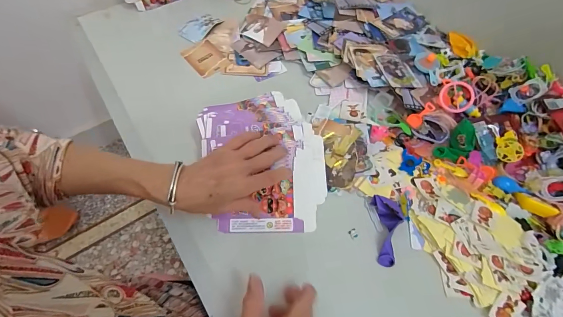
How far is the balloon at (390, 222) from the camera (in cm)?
38.7
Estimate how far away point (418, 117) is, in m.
0.467
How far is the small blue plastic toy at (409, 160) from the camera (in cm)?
44.4
